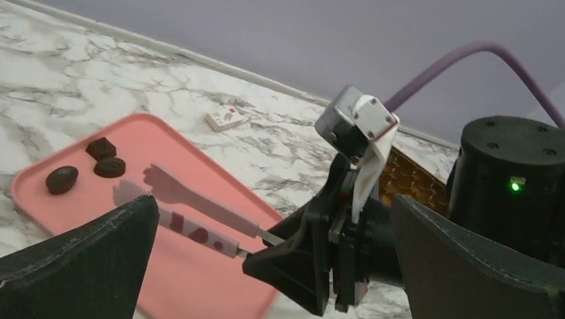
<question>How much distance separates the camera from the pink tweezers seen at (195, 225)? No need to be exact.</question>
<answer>Roughly 34 cm from the viewpoint.</answer>
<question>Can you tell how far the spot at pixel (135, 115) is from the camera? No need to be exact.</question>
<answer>The depth is 56 cm.</answer>
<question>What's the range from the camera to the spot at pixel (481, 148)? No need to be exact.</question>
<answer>Maybe 21 cm.</answer>
